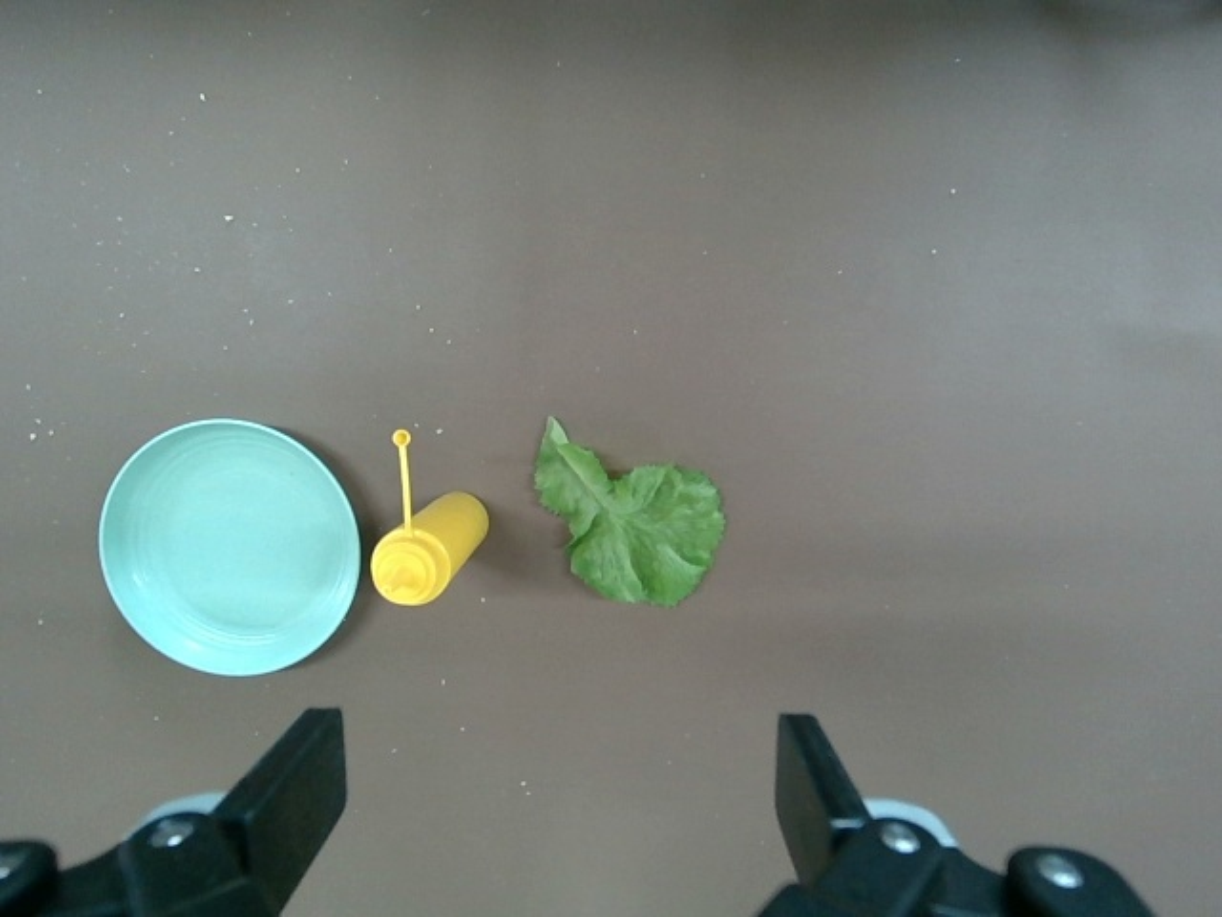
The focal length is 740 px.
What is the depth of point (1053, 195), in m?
0.549
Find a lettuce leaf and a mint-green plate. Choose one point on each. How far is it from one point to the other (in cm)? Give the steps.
Lettuce leaf: at (646, 526), depth ≈ 56.9 cm
Mint-green plate: at (226, 533), depth ≈ 57.2 cm
Gap in the image plane ≈ 32.7 cm
Depth gap = 57.2 - 56.9 = 0.3 cm
Distance = √(gap in the image plane² + depth gap²) = √(32.7² + 0.3²) = 32.7 cm
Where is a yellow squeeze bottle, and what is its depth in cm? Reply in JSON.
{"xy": [417, 554], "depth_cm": 42.8}
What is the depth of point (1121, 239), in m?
0.553
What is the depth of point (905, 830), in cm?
10.4
